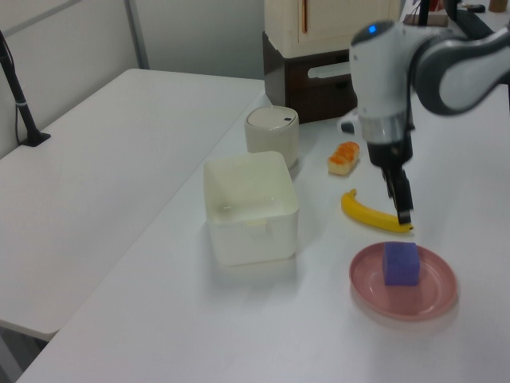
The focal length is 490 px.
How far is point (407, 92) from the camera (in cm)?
79.1
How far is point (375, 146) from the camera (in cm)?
83.5
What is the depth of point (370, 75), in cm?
75.4
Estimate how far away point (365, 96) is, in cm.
78.4
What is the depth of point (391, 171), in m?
0.848
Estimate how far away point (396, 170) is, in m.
0.846
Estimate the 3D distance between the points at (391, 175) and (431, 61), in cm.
23.1
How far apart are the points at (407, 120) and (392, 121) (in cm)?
3.1
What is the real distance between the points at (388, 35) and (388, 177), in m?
0.256
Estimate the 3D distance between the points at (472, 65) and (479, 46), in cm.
2.7
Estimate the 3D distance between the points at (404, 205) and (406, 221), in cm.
5.1
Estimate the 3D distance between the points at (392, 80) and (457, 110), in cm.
11.1
